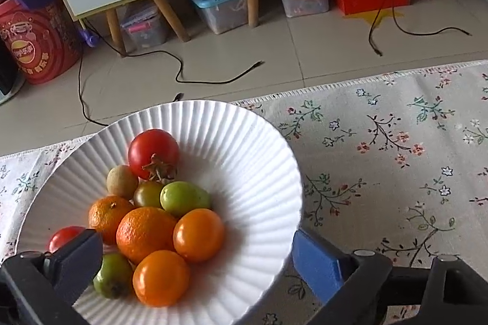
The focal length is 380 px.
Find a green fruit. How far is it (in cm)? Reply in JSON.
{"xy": [179, 196], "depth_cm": 24.6}
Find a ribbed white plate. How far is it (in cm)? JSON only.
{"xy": [232, 152], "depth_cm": 26.9}
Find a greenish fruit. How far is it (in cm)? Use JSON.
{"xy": [147, 194], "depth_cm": 26.5}
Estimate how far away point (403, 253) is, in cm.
20.5
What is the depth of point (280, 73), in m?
0.919
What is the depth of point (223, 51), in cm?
106.8
